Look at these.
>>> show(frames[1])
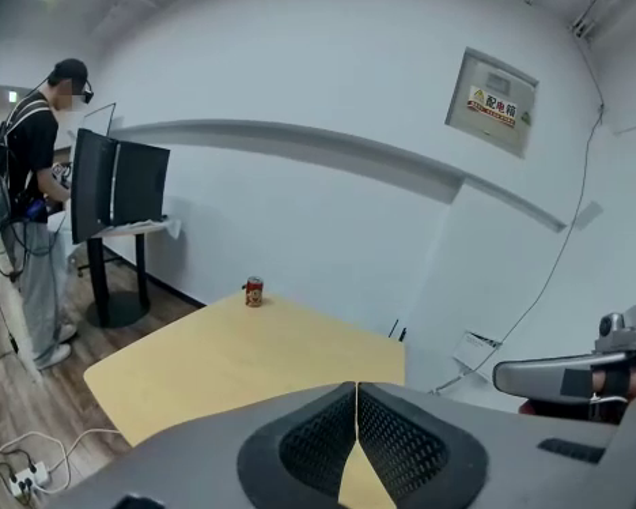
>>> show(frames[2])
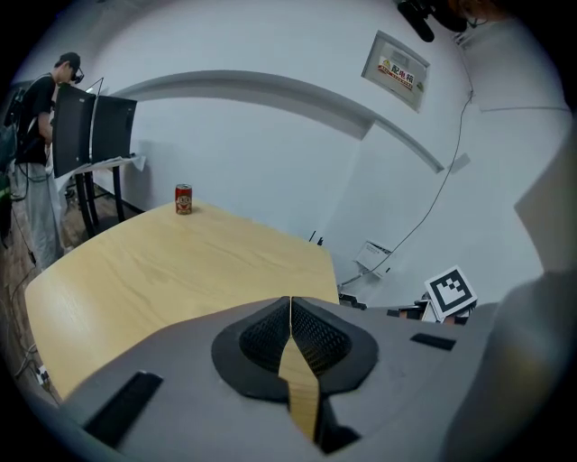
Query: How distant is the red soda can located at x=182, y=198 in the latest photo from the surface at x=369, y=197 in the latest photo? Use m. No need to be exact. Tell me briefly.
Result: Around 1.01 meters, point to point.
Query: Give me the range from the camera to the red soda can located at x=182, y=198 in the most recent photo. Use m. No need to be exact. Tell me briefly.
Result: 0.34 meters.
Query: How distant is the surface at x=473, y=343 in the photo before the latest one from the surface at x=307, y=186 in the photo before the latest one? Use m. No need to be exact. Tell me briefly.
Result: About 1.36 meters, straight-line.
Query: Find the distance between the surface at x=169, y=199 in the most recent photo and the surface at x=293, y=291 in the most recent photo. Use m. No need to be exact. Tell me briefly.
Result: About 1.47 meters, straight-line.
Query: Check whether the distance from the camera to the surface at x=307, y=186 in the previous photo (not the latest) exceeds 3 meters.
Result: Nope.
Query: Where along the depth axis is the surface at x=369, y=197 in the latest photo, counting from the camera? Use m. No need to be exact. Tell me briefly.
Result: 0.84 meters, roughly.
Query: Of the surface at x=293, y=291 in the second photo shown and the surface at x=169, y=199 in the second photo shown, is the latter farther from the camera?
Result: Yep.
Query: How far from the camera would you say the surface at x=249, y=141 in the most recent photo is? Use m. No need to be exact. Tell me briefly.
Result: Depth: 0.85 meters.
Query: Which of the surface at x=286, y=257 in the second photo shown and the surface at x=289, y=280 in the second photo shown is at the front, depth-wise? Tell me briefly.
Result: Should be the surface at x=289, y=280 in the second photo shown.
